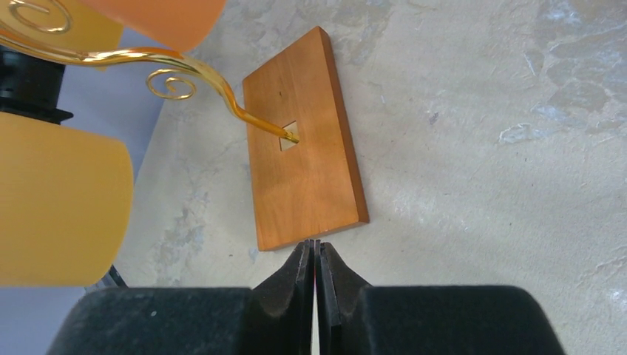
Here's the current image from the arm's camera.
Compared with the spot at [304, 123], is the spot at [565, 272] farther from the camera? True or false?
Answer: false
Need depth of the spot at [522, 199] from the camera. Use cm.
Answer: 21.6
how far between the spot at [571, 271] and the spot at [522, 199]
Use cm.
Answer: 5.1
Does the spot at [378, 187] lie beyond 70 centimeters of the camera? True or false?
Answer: false
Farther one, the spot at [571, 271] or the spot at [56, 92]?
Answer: spot at [56, 92]
